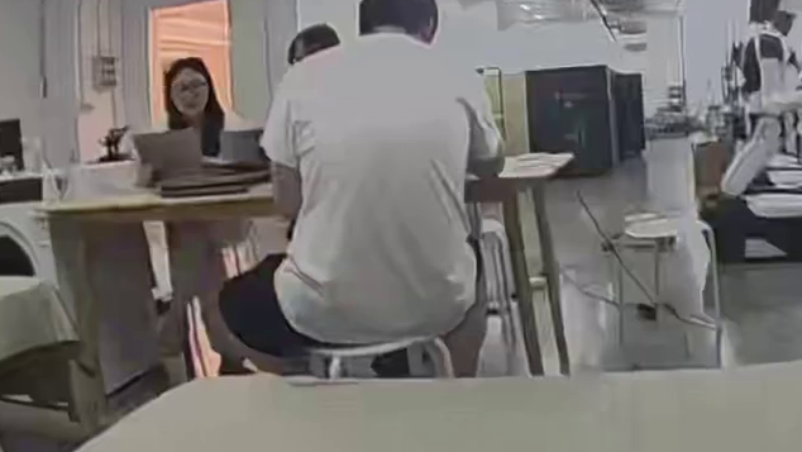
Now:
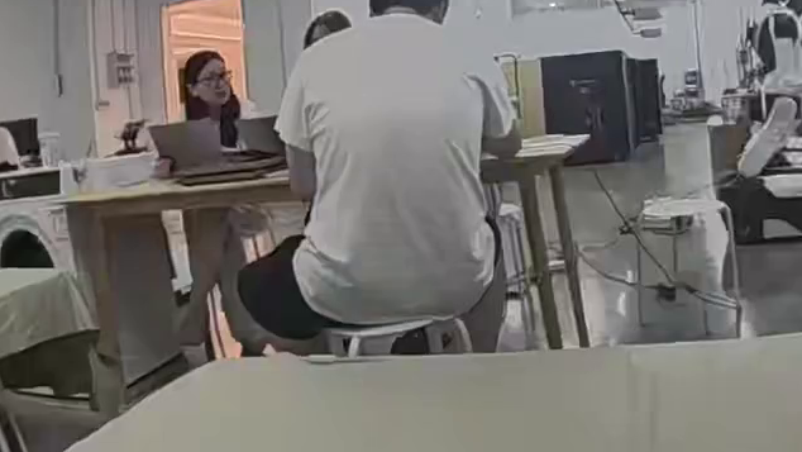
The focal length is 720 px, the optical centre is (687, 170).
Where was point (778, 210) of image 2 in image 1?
[760, 230]
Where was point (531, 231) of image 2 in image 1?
[513, 248]
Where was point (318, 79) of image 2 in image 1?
[305, 97]
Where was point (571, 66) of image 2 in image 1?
[556, 80]
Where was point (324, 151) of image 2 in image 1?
[309, 169]
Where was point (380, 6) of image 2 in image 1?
[369, 26]
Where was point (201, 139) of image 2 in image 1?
[185, 150]
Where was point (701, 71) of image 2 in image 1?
[685, 86]
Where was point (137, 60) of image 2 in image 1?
[122, 63]
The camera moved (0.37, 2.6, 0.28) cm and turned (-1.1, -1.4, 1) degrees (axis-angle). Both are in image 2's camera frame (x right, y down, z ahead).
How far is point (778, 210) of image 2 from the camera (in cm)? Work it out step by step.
In image 1: (760, 230)
Lens distortion: small
Corrected for the turn = (760, 230) rotated by (1.1, 1.4, -1) degrees = (779, 215)
Disparity in y = 215 − 210 = 5 px, too small to triangulate
Depth ≈ 382.8 cm
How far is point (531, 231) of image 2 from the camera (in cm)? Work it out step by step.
In image 1: (513, 248)
Lens distortion: small
Corrected for the turn = (513, 248) rotated by (1.1, 1.4, -1) degrees = (533, 236)
Disparity in y = 236 − 231 = 5 px, too small to triangulate
Depth ≈ 195.2 cm
